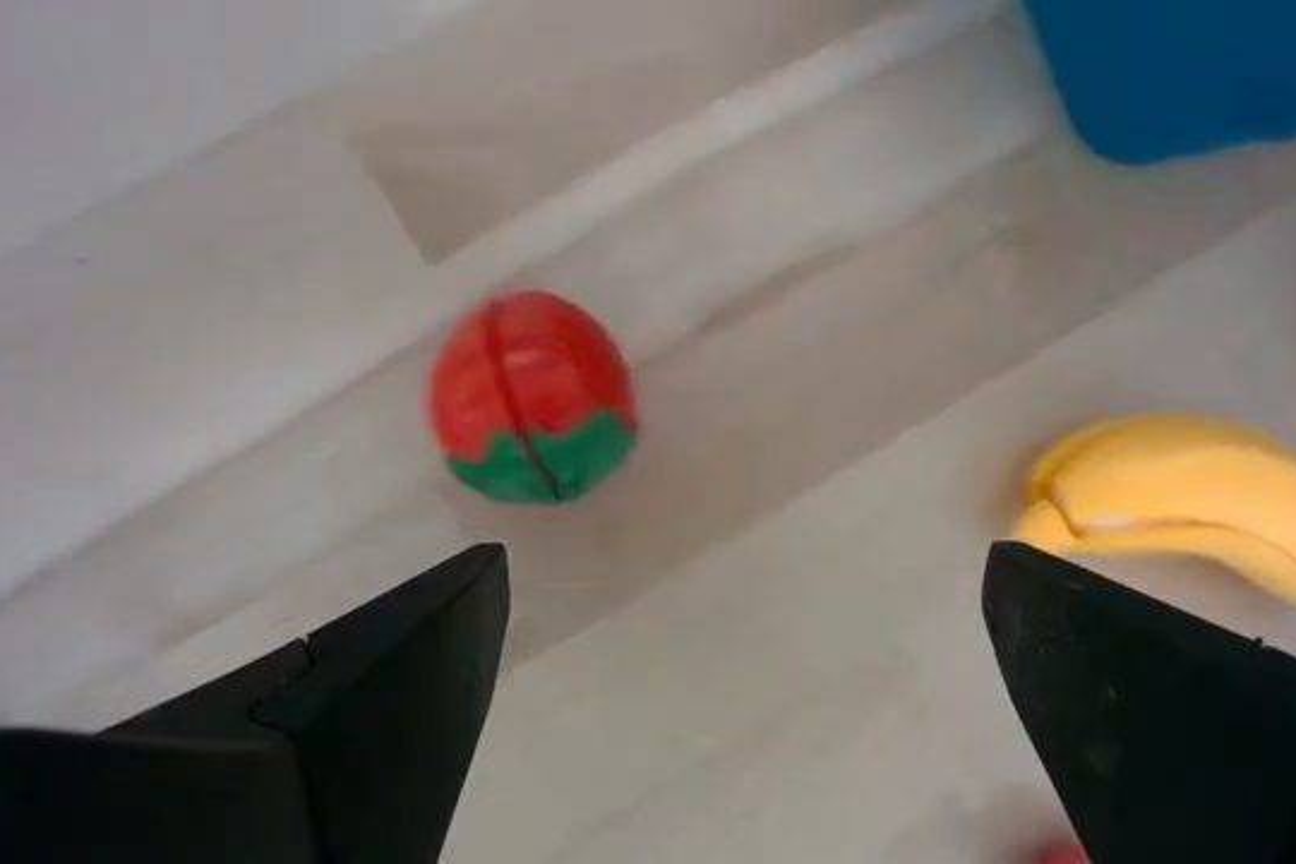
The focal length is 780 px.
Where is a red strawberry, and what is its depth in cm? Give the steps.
Pixel: (534, 399)
Endpoints: (532, 291), (532, 502)
Size in pixels = 502 − 291 = 211 px
Real size ≈ 4.0 cm
Distance from the camera = focal length × real size / size in pixels = 780 × 4.0 / 211 = 14.8 cm
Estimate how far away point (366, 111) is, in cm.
16.1
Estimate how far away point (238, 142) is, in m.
0.157
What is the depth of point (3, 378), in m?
0.153
